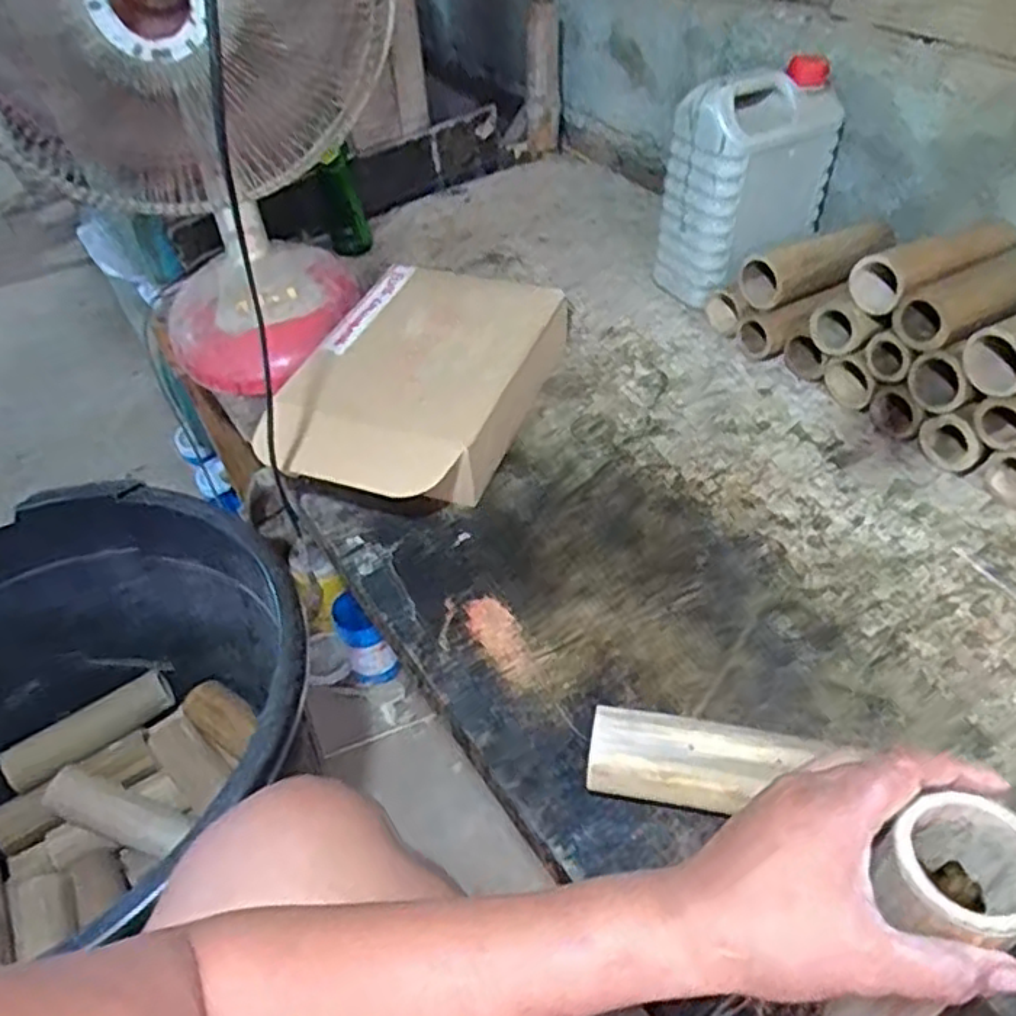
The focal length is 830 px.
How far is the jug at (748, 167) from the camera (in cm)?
92.6
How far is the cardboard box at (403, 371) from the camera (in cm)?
82.3
